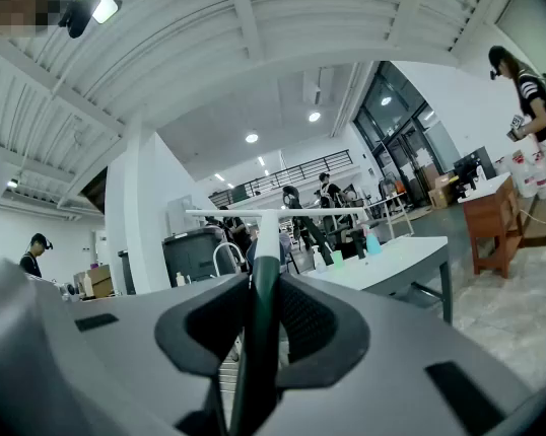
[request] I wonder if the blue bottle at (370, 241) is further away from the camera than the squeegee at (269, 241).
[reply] yes
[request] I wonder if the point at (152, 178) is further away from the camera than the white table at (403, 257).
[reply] yes
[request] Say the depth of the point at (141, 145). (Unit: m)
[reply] 1.165 metres
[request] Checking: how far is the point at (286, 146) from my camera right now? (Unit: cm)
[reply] 667.0 centimetres
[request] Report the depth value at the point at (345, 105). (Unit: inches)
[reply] 179.9 inches
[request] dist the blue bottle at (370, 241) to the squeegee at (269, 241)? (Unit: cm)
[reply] 93.5 centimetres
